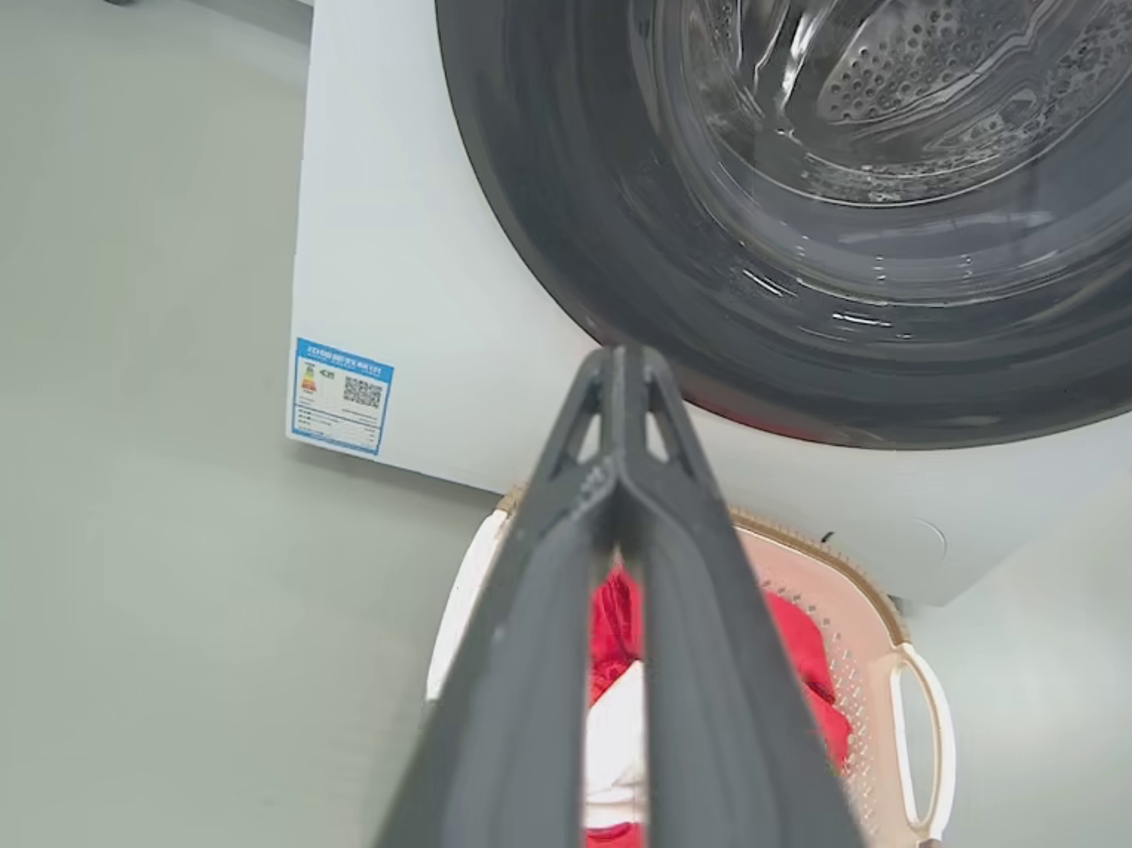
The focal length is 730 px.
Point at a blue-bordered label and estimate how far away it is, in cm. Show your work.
Location: (344, 383)
Edges: (293, 385), (387, 409)
Apparent span = sqrt((387 - 293)^2 + (409 - 385)^2) = 97 px
Actual span ≈ 7.3 cm
Distance = focal length * actual span / apparent span = 730 * 7.3 / 97 = 54.9 cm
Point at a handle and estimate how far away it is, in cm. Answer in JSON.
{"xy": [904, 660], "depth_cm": 47.9}
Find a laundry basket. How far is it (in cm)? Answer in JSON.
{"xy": [806, 575], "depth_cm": 52.2}
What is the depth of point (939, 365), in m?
0.443
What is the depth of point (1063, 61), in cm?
36.9
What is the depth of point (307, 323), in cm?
49.7
